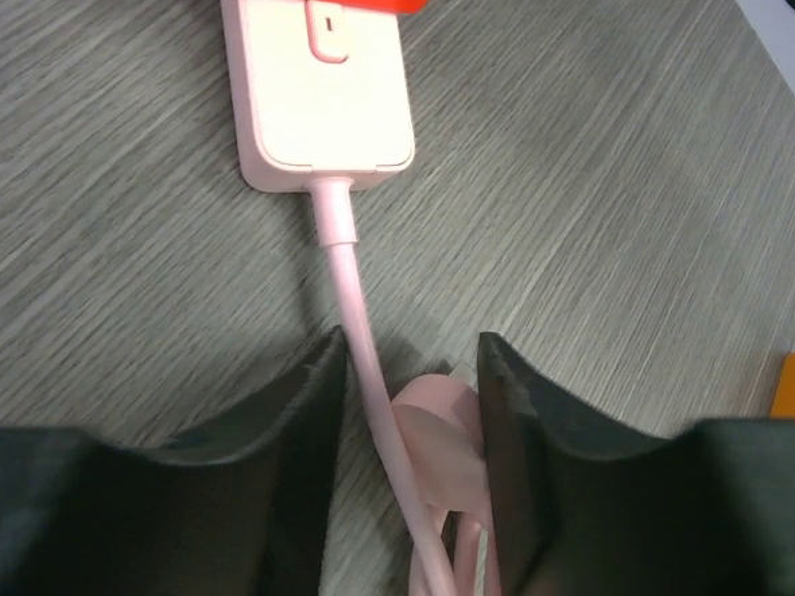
side offset from the jaws to the plug located at x=315, y=66 ... left 0.025 meters
the plug located at x=315, y=66 depth along approach from fingertips ... 0.046 meters
